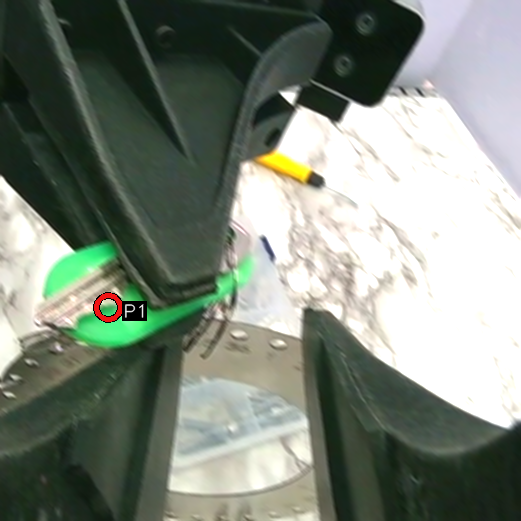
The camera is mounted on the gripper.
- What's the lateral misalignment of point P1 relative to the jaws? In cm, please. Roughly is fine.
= left 2
